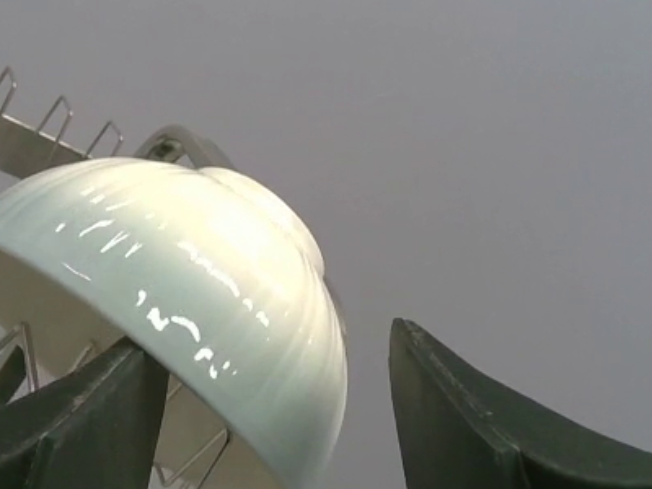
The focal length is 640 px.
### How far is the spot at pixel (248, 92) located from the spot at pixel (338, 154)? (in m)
0.079 meters

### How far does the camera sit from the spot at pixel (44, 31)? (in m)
0.450 meters

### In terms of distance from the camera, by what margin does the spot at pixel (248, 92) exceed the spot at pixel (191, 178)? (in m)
0.300 meters

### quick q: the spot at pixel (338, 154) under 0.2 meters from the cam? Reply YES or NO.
NO

